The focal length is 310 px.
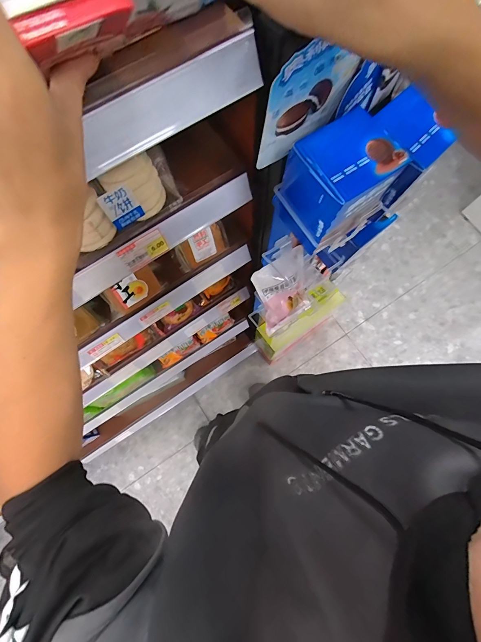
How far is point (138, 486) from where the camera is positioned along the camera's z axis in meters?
1.346

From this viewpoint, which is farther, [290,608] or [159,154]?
[159,154]

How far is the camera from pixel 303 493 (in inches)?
9.10

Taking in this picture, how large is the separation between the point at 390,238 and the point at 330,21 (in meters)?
1.754

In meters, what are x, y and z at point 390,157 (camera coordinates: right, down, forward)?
(0.147, -0.160, 0.303)

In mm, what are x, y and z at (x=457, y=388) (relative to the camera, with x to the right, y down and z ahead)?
(198, 61, 282)

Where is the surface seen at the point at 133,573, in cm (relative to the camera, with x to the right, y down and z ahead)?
(-6.6, 15.5, 19.1)

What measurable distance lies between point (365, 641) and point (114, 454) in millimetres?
1574

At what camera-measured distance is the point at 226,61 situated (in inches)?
11.35

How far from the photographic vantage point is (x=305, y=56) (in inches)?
9.50

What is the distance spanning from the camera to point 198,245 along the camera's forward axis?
560 mm

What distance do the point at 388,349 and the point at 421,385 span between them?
1.361m

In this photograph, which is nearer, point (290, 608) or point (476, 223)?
point (290, 608)

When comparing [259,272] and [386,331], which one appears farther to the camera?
[386,331]

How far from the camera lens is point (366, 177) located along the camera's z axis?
0.294 m

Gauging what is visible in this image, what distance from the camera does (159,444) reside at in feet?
4.771

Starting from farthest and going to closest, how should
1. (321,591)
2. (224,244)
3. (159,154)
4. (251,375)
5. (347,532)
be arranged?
(251,375), (224,244), (159,154), (347,532), (321,591)

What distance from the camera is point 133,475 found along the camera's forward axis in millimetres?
1367

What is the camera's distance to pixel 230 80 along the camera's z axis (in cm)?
30.0

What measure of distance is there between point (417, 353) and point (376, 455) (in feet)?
4.983

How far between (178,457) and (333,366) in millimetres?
871

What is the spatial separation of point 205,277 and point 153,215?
243mm

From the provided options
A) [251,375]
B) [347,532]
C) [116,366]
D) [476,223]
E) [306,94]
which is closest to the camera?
[347,532]
